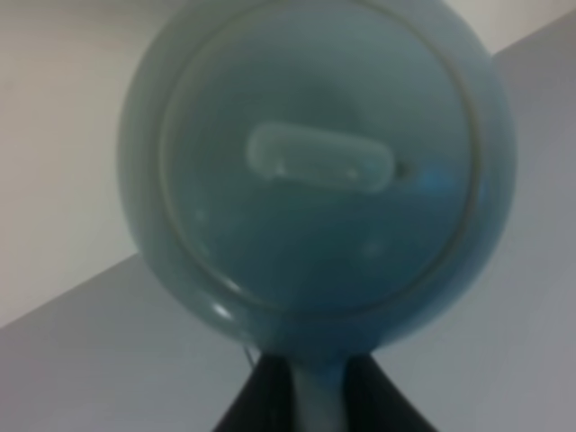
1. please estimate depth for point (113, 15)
approximately 7.5 in
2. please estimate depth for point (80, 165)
approximately 10.5 in
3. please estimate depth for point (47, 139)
approximately 9.6 in
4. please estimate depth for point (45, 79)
approximately 8.2 in
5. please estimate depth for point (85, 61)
approximately 8.1 in
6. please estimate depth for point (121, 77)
approximately 8.8 in
